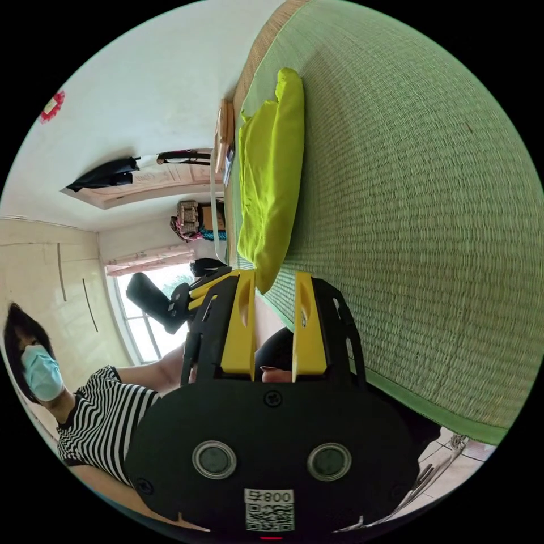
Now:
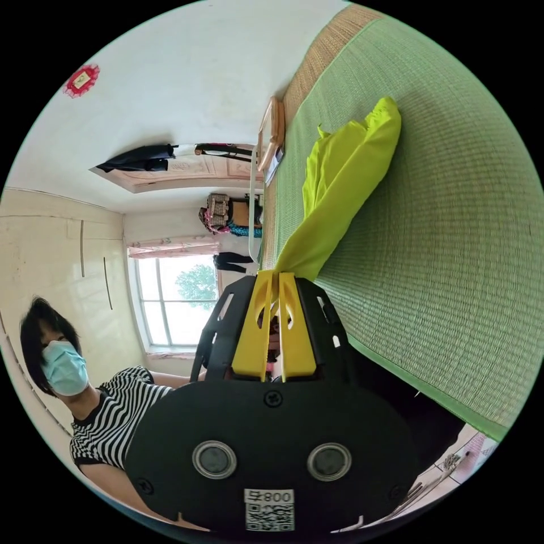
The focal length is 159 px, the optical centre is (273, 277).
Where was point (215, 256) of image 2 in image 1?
[192, 264]
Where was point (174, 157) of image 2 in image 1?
[138, 169]
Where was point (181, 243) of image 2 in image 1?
[156, 255]
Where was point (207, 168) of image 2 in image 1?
[172, 176]
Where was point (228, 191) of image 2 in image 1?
[195, 197]
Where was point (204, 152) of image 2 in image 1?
[166, 161]
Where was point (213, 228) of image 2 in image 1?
[185, 235]
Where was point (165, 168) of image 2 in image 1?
[130, 181]
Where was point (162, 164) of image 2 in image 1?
[127, 177]
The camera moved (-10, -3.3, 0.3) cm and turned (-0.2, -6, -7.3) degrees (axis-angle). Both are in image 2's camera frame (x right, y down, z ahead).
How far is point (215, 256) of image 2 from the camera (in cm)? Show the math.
Match in image 1: (192, 264)
Lens distortion: too large to triangulate
Depth ≈ 333.0 cm
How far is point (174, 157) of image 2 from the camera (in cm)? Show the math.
Match in image 1: (138, 169)
Lens distortion: too large to triangulate
Depth ≈ 120.2 cm
